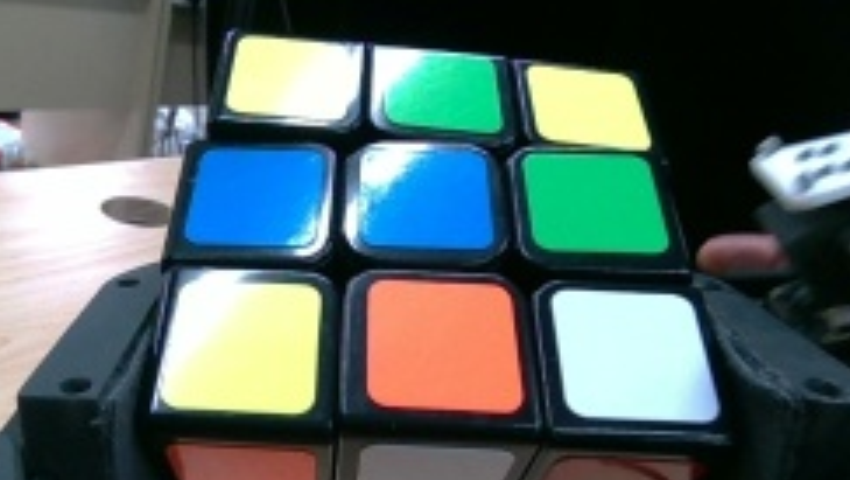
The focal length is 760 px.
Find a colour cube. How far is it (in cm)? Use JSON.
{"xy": [438, 425], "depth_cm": 7.8}
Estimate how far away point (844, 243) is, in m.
0.246
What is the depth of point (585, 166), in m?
0.098
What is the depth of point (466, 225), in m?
0.092
